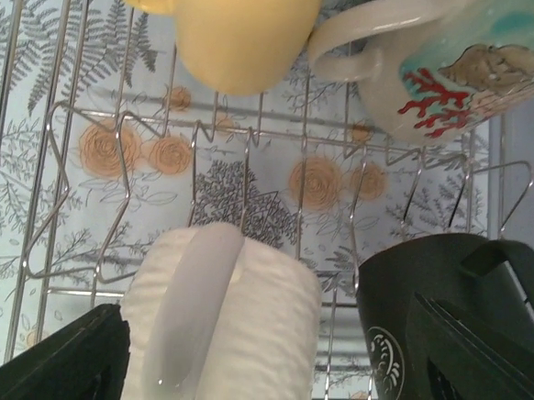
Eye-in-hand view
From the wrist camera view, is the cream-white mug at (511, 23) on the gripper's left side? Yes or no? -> no
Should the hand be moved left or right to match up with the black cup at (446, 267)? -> right
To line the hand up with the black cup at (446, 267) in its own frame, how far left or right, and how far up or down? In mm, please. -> right 82mm and down 47mm
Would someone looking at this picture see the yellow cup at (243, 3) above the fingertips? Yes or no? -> yes
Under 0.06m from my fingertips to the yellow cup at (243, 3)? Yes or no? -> no
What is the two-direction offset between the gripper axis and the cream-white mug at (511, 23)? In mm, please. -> right 94mm and up 62mm
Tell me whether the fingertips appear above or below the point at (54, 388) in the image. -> above
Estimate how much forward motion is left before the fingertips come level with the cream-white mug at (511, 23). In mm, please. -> around 102mm
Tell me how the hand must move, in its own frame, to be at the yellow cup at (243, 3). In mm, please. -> left 16mm, up 69mm and forward 115mm
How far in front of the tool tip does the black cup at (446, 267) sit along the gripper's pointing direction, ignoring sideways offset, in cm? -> around 8.5cm
